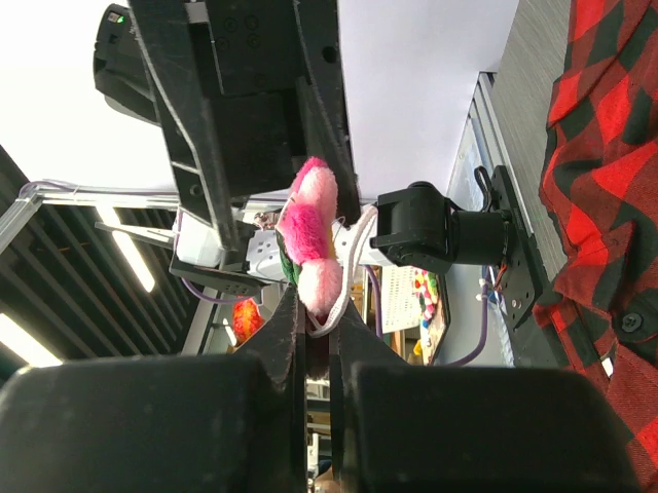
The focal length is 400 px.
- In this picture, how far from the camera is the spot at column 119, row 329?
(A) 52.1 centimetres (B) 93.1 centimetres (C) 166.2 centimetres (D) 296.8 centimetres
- D
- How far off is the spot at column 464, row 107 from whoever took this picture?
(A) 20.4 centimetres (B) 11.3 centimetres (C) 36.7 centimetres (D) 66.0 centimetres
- D
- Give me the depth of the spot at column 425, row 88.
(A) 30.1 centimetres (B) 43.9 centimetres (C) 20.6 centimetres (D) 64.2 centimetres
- D
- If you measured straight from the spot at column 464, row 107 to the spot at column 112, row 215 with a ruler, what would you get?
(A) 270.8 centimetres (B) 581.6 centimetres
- A
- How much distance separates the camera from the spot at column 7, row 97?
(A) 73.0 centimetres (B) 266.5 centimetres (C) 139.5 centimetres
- A
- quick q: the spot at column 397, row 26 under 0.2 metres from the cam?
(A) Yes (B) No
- B
